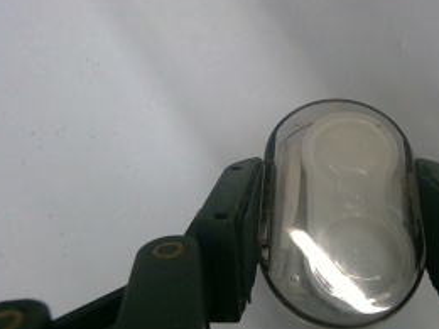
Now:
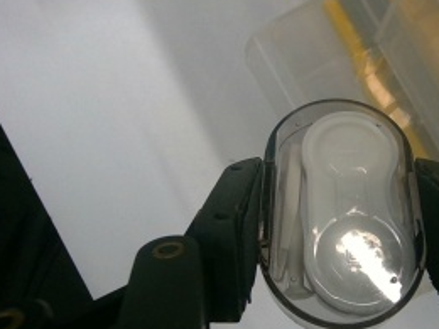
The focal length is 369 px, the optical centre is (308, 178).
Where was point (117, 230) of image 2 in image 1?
[25, 165]
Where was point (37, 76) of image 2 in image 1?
out of view
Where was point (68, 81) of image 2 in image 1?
out of view
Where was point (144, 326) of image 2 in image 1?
on the gripper
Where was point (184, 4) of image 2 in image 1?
out of view
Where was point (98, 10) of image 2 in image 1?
out of view
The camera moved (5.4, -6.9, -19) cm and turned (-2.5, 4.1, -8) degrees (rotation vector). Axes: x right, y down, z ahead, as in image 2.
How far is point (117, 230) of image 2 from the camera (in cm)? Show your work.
In image 1: (25, 165)
Lens distortion: small
With the camera's turn undone = (25, 165) rotated by (2.5, -4.1, 8) degrees = (-15, 104)
Parallax in x = -15 − 117 = -132 px
Pixels from centre = -15 − 308 = -323 px
Depth = (focal length × move right − pixels from centre × move ahead) / parallax = (369 × 5.4 − (-323) × (-19)) / (-132) = (1992.6 − 6137) / (-132) = -4144.4 / (-132) = 31.4 cm
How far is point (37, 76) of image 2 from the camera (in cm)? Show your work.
In image 1: out of view, so can't triangulate
Estimated depth ≈ 31.8 cm
